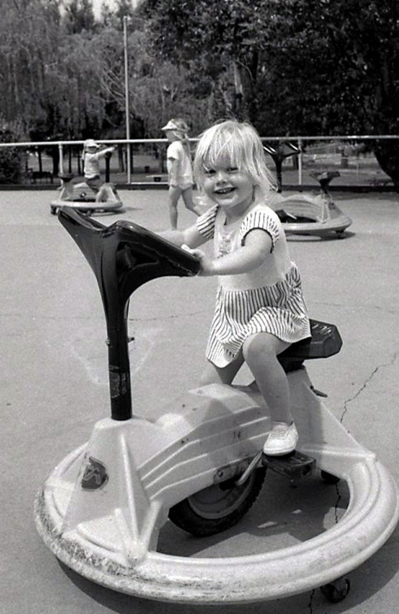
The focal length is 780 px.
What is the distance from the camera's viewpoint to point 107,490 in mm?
2441

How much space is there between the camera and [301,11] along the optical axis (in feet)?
45.2

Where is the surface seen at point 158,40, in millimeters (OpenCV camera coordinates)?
(-881, -5660, 16578)

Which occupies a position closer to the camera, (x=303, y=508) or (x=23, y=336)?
(x=303, y=508)

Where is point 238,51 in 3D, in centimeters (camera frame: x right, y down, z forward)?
(77, -504, 1537)

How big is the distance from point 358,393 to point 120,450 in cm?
203

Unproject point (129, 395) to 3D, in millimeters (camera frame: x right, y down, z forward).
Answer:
(-227, 289, 2537)

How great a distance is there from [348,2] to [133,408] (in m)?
11.0

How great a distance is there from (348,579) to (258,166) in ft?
4.58

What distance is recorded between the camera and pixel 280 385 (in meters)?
2.67

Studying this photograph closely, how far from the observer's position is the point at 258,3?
14102mm

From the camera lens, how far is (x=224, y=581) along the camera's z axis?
2.17 meters

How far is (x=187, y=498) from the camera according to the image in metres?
2.65

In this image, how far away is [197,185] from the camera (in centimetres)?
281

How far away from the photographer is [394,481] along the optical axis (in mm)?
2789

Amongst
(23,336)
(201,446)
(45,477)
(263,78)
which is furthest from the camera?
(263,78)

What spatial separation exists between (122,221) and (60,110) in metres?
28.8

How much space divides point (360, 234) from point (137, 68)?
2918cm

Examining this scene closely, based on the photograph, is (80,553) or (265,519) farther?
(265,519)

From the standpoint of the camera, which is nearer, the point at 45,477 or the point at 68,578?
the point at 68,578

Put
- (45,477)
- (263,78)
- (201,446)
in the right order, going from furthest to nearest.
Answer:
(263,78) > (45,477) > (201,446)

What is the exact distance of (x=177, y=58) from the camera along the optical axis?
17562 mm

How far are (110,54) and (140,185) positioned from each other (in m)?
21.5
